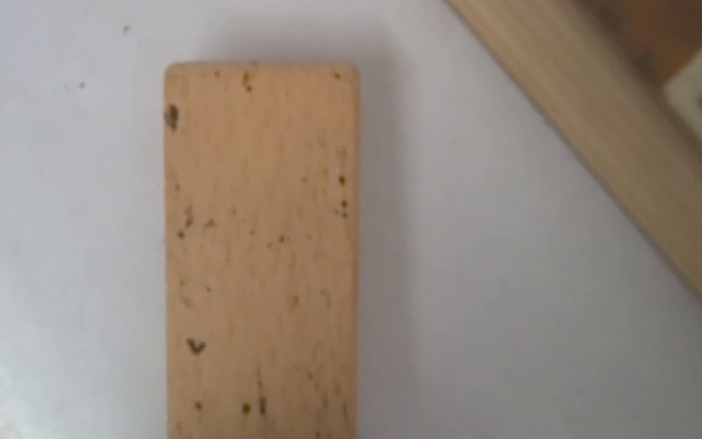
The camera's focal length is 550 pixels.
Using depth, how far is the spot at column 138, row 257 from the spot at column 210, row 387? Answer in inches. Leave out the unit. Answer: 1.1
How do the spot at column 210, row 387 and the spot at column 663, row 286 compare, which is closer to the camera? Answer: spot at column 210, row 387
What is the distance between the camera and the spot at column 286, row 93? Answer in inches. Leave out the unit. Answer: 3.0
